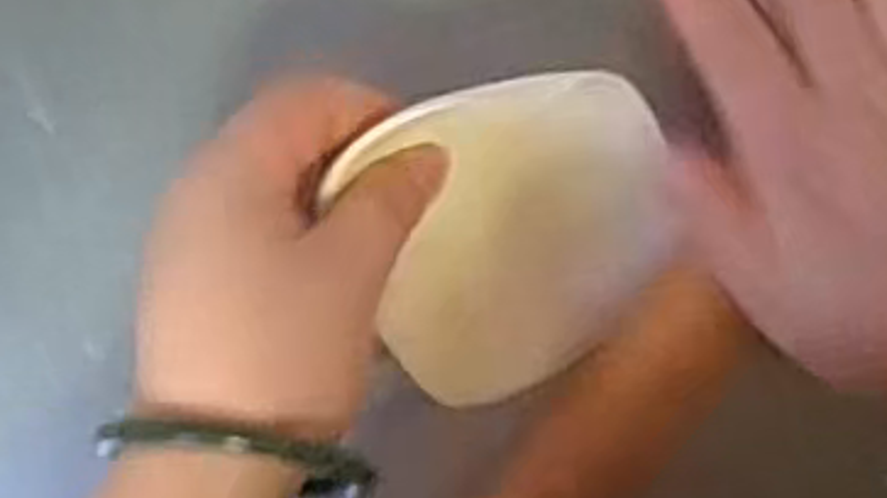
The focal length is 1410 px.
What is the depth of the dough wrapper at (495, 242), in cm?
38.5
